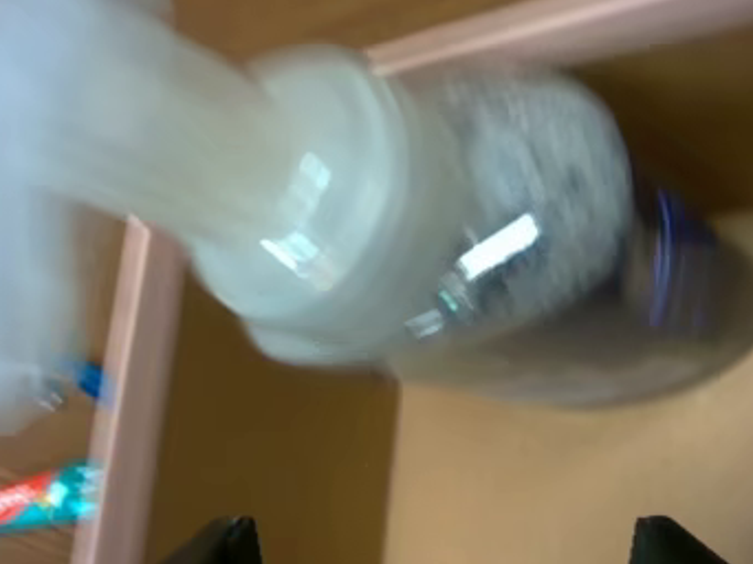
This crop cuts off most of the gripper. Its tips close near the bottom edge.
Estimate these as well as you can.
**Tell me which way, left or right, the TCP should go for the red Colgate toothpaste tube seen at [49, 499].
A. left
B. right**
A. left

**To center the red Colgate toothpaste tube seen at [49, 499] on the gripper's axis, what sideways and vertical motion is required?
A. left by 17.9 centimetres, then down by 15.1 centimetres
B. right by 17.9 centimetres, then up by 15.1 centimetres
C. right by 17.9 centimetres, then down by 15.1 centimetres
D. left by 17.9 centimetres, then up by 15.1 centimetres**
A. left by 17.9 centimetres, then down by 15.1 centimetres

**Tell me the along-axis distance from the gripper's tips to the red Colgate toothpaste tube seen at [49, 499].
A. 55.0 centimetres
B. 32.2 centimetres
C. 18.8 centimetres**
C. 18.8 centimetres

